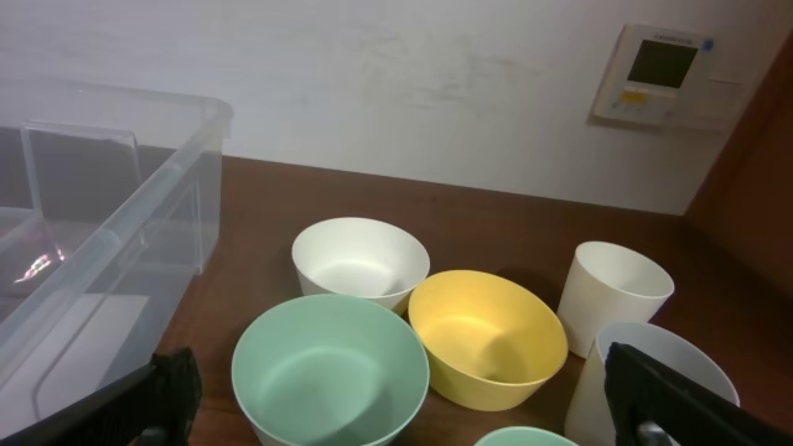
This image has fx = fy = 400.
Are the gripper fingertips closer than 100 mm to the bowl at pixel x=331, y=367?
No.

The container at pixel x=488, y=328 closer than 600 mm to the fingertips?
Yes.

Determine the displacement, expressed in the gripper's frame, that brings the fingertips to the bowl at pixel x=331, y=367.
46 mm left, 147 mm down, 150 mm forward.

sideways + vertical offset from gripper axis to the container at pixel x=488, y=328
82 mm right, 160 mm down.

